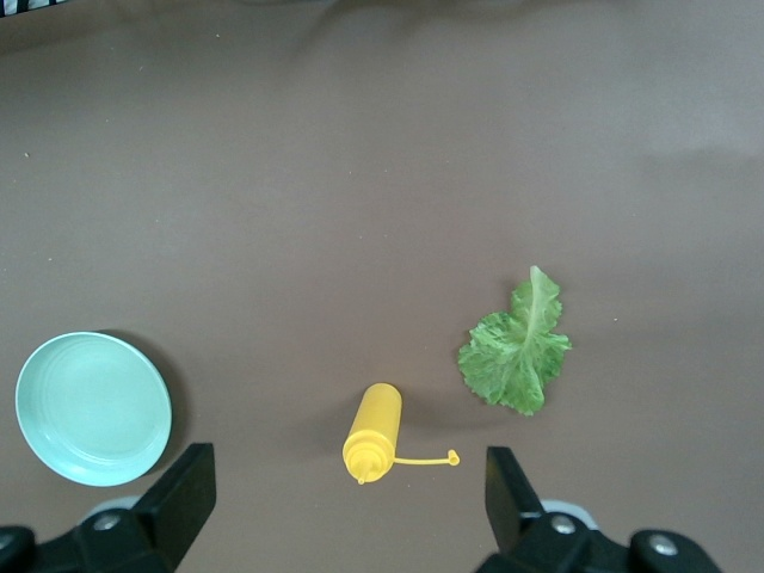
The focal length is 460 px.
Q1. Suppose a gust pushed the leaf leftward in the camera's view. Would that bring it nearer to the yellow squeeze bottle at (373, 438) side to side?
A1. yes

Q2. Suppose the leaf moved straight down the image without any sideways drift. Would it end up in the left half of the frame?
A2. no

